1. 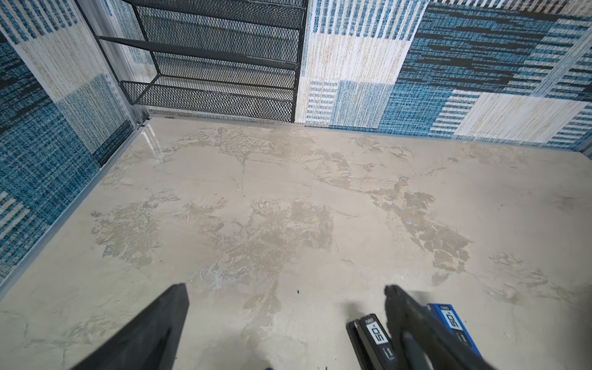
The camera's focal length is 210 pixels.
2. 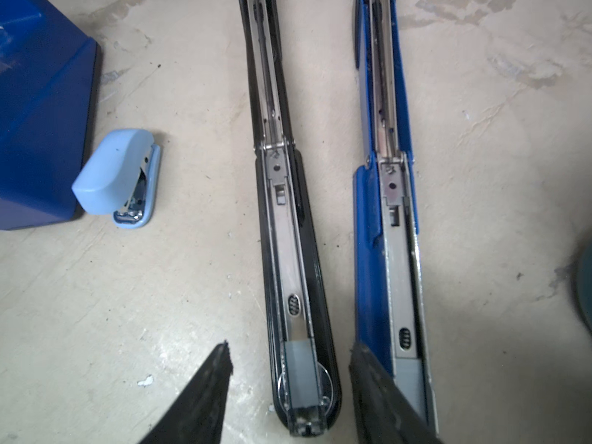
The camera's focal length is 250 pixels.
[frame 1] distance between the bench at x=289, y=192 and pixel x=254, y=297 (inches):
6.9
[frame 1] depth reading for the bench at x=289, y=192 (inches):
15.3
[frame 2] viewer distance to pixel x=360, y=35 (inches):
6.9
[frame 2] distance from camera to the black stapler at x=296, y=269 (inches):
5.0
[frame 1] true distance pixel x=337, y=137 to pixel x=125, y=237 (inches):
18.0
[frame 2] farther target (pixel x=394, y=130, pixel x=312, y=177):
pixel x=312, y=177
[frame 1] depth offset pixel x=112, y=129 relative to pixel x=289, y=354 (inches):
10.1
